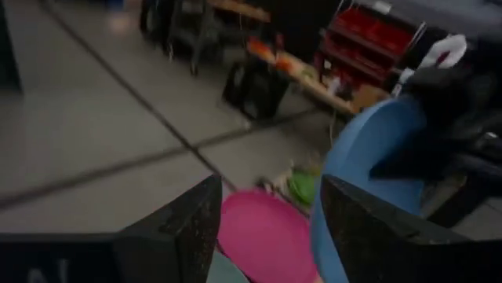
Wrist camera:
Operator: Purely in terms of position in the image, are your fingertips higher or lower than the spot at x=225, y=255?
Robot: higher
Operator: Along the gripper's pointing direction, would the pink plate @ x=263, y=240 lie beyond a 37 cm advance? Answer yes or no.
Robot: no
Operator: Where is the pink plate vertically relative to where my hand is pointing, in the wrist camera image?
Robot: down by 24.6 cm
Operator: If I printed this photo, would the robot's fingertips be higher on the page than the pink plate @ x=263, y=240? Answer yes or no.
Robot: yes
